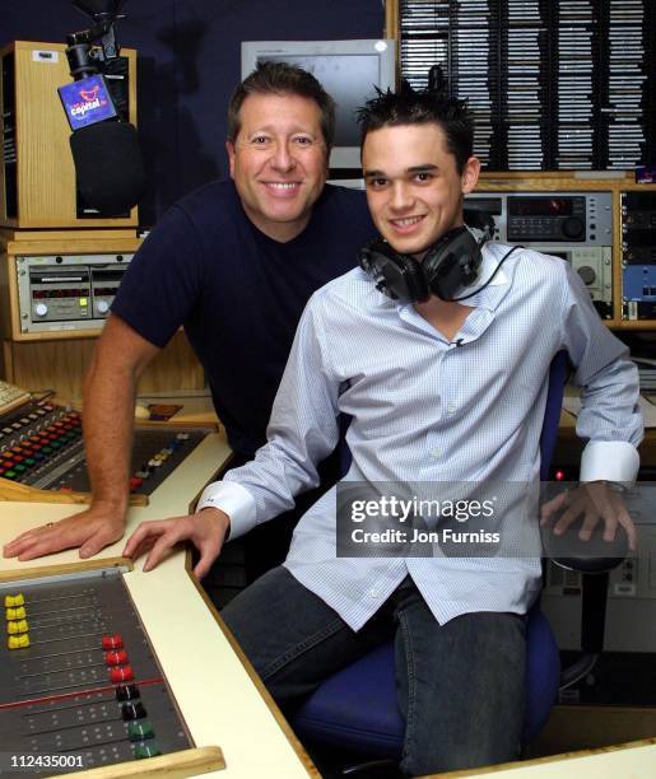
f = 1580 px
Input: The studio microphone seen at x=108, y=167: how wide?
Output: 0.12 metres
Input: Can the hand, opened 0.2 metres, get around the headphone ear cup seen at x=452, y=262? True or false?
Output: true
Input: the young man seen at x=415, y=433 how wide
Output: 0.54 metres
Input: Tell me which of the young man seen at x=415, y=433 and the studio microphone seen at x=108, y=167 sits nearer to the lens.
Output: the young man
